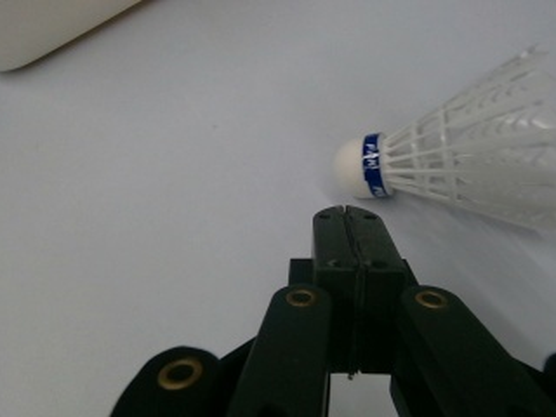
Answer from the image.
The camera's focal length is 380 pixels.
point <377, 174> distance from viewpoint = 14.1 cm
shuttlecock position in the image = <468, 150>
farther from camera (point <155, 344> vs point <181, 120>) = point <181, 120>
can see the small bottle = false
